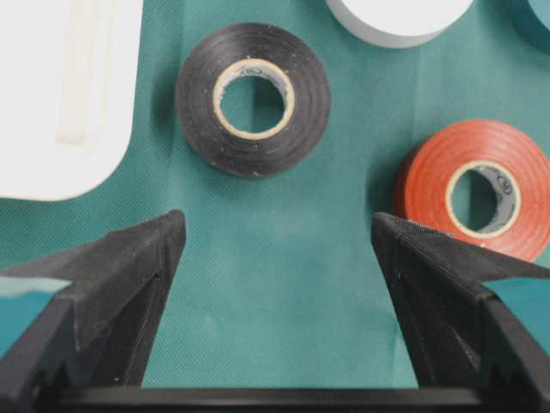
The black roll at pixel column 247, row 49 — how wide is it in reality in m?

0.069 meters.

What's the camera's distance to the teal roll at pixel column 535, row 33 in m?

0.270 meters.

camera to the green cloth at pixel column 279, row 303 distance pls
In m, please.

0.260 meters.

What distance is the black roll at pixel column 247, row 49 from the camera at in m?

0.247 meters.

